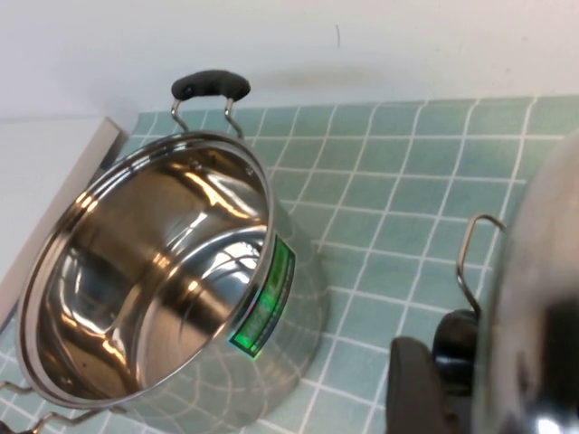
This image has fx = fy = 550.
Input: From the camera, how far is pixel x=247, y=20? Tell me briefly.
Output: From where the picture was taken, pixel x=247, y=20 is about 51.8 centimeters away.
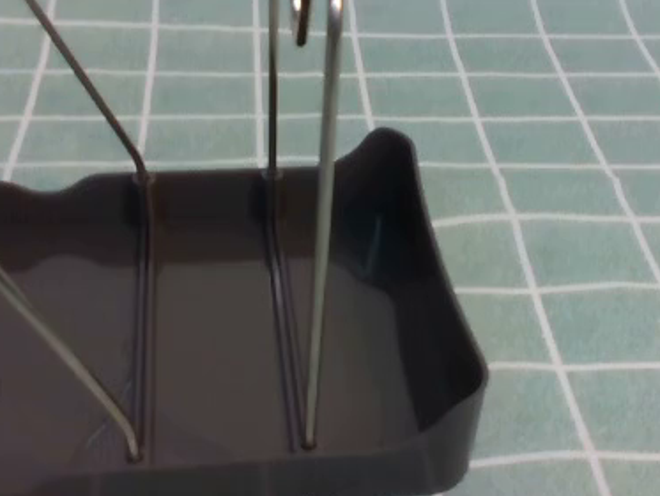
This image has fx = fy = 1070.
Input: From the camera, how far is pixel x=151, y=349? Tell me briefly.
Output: From where the picture was taken, pixel x=151, y=349 is about 37.4 centimeters away.
